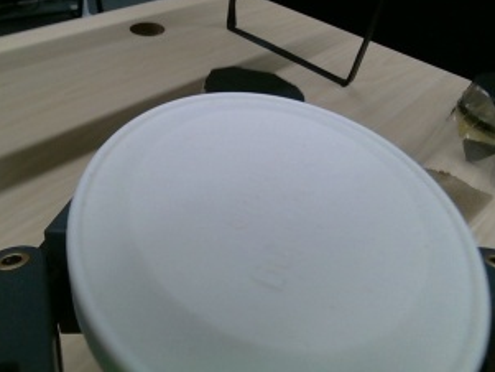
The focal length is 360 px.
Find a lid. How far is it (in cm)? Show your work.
Location: (270, 246)
Endpoints: (68, 232), (467, 232)
Apparent span = 467 - 68 = 399 px
Real span ~ 8.1 cm
Distance = focal length * real span / apparent span = 360 * 8.1 / 399 = 7.3 cm
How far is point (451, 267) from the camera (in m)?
0.067
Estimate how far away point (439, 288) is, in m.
0.064
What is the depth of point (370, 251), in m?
0.069
